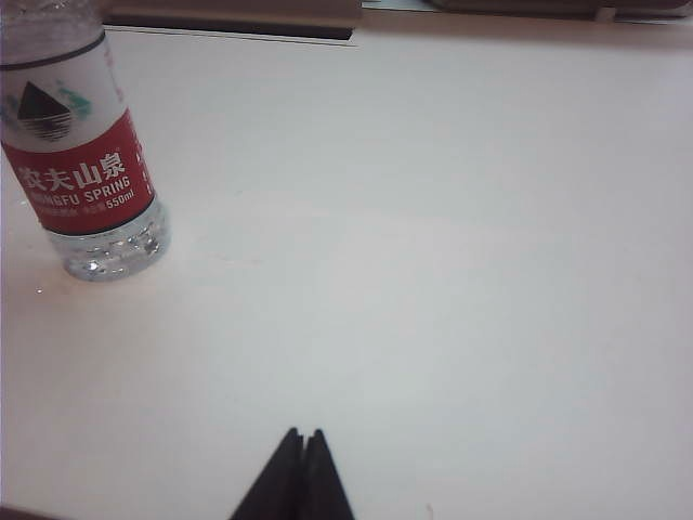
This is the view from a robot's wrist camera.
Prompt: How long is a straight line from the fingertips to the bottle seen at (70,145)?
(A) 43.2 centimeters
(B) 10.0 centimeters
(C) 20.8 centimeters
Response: C

